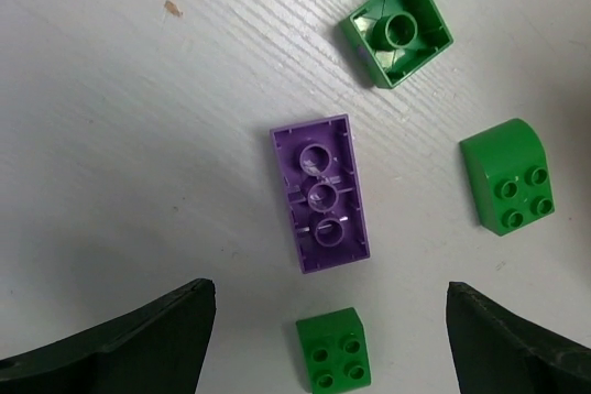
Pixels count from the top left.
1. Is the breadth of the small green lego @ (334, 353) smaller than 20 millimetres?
No.
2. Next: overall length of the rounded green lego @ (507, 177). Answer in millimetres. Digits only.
50
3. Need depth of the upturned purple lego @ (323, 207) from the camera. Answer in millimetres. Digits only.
183
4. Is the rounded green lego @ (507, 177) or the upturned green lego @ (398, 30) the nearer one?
upturned green lego
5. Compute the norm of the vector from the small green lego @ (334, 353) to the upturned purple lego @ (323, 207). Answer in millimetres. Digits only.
76
